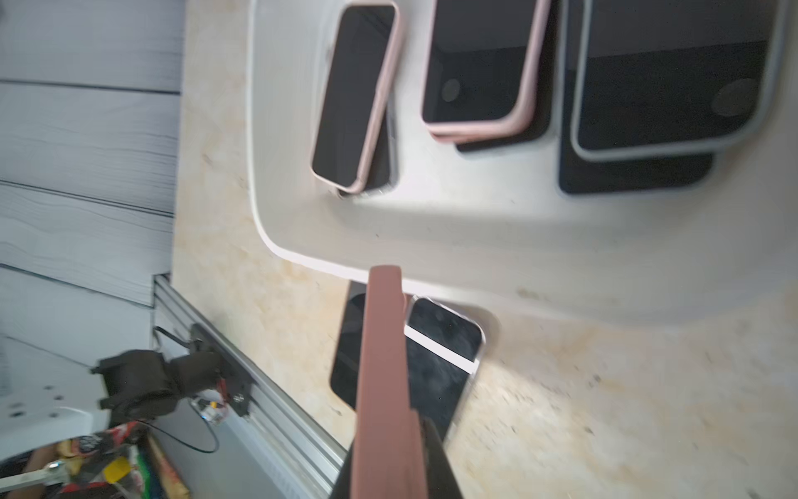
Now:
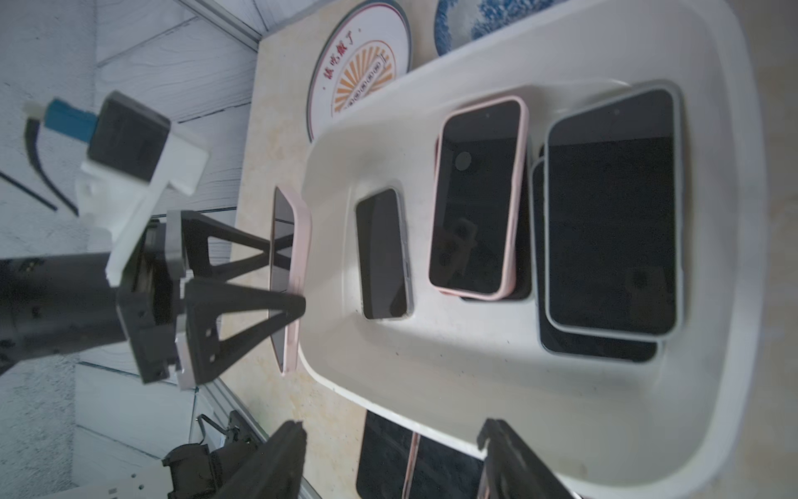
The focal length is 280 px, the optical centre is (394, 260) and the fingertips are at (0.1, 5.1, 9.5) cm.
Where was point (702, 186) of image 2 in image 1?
out of view
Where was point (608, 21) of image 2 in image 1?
out of view
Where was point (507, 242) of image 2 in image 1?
[532, 37]
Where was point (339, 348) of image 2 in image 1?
[307, 228]
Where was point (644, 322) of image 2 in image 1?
[706, 126]
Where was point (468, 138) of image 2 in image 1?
out of view
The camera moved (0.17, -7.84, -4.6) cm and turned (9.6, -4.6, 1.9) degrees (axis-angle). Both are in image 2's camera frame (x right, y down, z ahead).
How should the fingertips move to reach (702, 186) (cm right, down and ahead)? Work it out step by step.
Same point in image 1: out of view, so can't triangulate
Estimated depth ~ 15.9 cm
Right of the camera ~ 17.6 cm
Down from the camera ~ -4.0 cm
Offset = (right, down, depth) - fingertips = (17.6, -4.0, 15.9) - (0.1, 5.1, 9.5) = (17.5, -9.1, 6.4) cm
Between the fingers? no
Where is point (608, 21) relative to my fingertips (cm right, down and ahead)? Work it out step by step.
Same point in image 1: out of view, so can't triangulate
Estimated depth ~ 17.0 cm
Right of the camera ~ 13.0 cm
Down from the camera ~ -13.6 cm
Offset = (right, down, depth) - fingertips = (13.0, -13.6, 17.0) - (0.1, 5.1, 9.5) = (12.9, -18.7, 7.5) cm
Between the fingers? no
